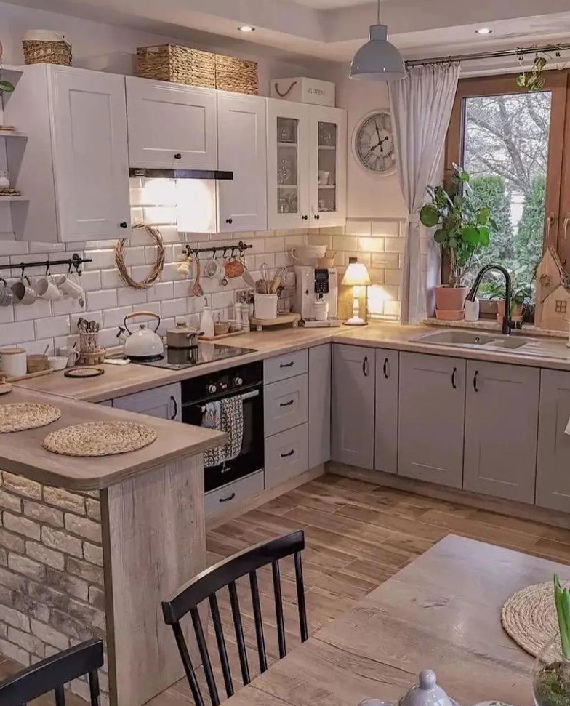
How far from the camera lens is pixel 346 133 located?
5.43m

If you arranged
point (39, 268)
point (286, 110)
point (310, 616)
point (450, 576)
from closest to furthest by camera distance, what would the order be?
point (450, 576)
point (310, 616)
point (39, 268)
point (286, 110)

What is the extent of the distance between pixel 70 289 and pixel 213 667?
1.93m

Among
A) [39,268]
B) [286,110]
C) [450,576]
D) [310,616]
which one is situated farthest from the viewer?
[286,110]

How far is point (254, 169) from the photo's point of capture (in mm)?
4718

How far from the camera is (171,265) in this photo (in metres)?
4.69

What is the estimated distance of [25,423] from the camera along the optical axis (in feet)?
9.93

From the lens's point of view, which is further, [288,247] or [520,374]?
[288,247]

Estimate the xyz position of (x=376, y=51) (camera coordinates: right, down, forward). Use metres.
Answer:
(0.34, -1.13, 3.17)

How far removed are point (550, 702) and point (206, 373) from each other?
2878 millimetres

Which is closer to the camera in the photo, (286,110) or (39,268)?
(39,268)

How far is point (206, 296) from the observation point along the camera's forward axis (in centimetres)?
492

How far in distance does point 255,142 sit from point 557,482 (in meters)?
2.45

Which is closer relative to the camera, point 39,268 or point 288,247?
point 39,268

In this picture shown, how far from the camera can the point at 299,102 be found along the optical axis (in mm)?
5037

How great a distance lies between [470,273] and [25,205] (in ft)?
8.98

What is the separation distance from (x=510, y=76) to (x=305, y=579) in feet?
10.1

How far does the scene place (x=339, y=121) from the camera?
536 centimetres

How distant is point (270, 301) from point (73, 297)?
1.31m

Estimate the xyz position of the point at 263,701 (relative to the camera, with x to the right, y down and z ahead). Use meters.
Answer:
(-0.04, 0.64, 1.52)

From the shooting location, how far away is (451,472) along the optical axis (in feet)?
15.1

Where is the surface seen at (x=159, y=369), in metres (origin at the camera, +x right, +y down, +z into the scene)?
(-0.59, 0.08, 3.96)

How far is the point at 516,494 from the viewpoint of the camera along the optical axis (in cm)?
436
